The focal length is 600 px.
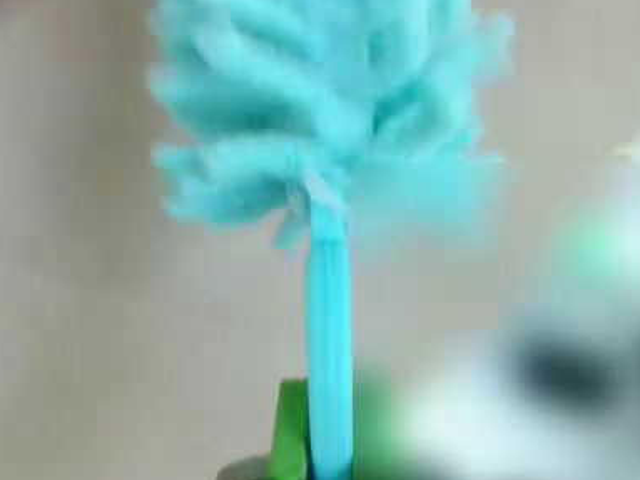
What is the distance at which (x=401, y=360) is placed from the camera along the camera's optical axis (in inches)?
16.87

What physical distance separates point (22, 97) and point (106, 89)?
0.154 ft

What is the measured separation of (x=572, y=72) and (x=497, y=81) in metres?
0.109

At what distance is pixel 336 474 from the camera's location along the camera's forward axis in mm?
114

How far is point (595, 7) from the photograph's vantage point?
1.776 feet

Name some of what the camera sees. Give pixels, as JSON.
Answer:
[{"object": "duster", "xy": [313, 15]}]

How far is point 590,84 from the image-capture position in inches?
21.03

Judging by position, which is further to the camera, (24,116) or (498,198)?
(498,198)

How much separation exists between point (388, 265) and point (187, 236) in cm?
14.6

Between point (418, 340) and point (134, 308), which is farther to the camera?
point (418, 340)

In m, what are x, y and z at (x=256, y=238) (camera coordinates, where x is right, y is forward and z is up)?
(-0.038, 0.359, 0.001)

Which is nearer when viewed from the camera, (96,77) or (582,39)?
(96,77)

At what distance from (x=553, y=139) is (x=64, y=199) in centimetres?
40.6

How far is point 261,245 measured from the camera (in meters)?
0.361

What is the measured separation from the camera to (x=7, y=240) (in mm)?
293

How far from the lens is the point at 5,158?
0.286 meters

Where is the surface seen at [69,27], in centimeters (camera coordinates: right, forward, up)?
(-13.8, 30.1, 11.9)

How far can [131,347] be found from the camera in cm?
32.1
